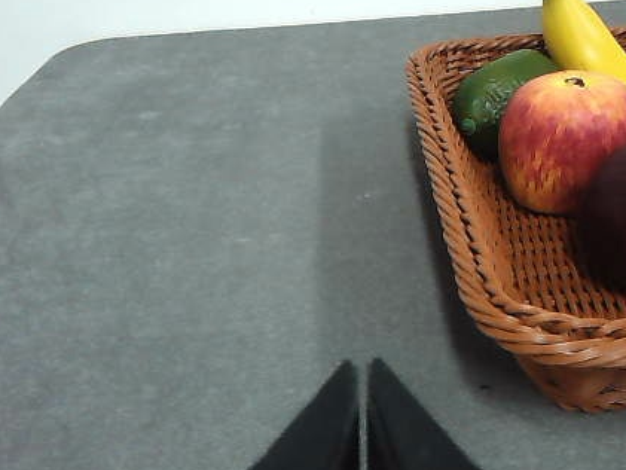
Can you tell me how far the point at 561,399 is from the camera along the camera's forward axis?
0.248m

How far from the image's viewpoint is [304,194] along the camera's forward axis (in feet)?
1.350

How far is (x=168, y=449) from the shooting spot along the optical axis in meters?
0.262

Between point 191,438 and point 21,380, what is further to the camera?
point 21,380

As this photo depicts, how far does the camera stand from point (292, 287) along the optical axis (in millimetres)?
337

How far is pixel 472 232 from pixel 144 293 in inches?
6.78

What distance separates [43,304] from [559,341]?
25.0 cm

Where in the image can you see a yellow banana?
(620, 69)

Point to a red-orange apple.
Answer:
(568, 137)

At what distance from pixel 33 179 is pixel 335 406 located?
1.335ft

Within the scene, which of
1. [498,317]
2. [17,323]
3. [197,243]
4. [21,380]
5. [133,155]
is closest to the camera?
[498,317]

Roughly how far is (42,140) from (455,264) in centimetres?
37.3

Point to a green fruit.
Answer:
[494,92]

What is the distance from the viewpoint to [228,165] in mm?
452

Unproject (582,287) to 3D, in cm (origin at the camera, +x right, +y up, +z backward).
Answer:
(12.1, -2.4, -29.8)

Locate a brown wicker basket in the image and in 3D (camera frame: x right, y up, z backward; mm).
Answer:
(472, 264), at (57, -11, -240)

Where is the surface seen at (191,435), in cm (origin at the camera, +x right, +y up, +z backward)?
(-4.6, -7.7, -26.7)

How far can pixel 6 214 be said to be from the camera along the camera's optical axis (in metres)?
0.422

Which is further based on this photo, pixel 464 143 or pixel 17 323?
pixel 464 143

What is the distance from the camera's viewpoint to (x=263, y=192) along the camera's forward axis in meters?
0.418

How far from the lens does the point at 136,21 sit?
0.702 m
